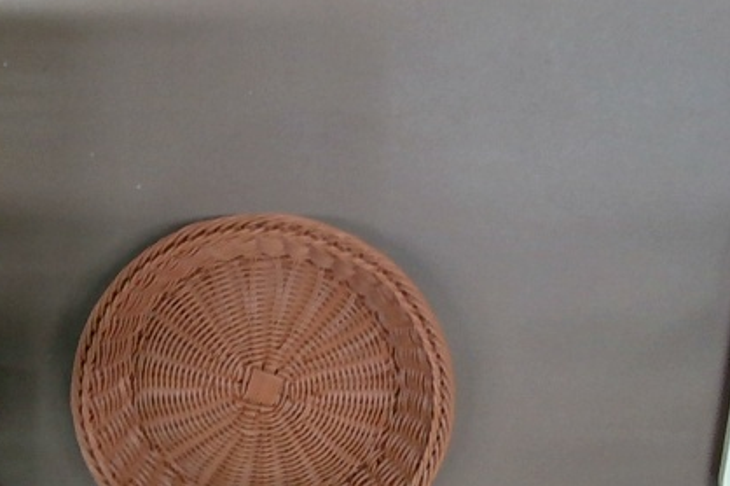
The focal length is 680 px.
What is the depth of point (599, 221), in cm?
54.4
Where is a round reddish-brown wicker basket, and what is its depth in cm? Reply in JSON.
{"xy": [266, 378], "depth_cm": 55.5}
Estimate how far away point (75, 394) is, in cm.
51.3
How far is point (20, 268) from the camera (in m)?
0.554
